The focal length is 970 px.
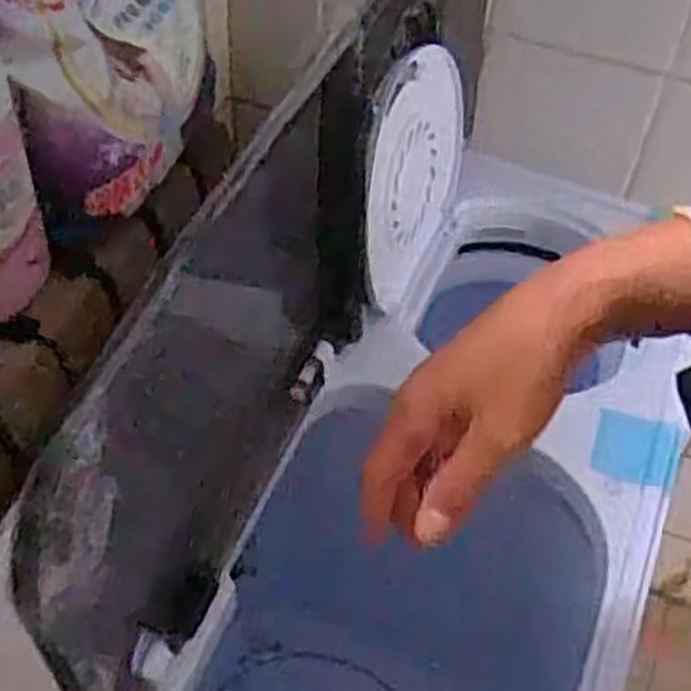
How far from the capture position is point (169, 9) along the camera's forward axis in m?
0.62

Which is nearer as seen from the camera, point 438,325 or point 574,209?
point 574,209

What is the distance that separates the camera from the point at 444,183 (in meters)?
0.78

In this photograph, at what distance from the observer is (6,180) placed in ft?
1.77

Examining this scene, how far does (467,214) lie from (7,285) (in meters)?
0.40

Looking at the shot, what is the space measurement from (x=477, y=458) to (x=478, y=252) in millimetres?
462

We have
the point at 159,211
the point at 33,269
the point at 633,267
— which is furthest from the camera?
the point at 159,211

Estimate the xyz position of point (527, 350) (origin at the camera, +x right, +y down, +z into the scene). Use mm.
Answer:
(75, 2, 410)

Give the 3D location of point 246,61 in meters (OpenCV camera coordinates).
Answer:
(-0.094, -0.270, 0.908)

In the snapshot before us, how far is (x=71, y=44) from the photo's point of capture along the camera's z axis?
55.5 centimetres

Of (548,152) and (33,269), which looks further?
(548,152)

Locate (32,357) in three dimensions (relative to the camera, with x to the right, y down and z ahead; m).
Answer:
(-0.194, 0.007, 0.593)

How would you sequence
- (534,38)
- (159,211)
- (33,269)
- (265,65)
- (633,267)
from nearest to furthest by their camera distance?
(633,267) < (33,269) < (159,211) < (534,38) < (265,65)

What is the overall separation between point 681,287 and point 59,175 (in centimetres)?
37.0

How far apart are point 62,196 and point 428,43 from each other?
0.937ft

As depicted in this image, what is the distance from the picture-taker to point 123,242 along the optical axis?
0.64 meters

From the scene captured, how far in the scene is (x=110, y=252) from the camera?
2.071 feet

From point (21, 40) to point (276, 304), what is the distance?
267mm

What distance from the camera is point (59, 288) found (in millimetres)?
608

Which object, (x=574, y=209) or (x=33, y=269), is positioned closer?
(x=33, y=269)

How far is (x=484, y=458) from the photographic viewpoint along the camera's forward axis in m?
0.41

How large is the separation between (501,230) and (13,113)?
17.36 inches

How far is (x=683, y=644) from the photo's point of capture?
4.064ft
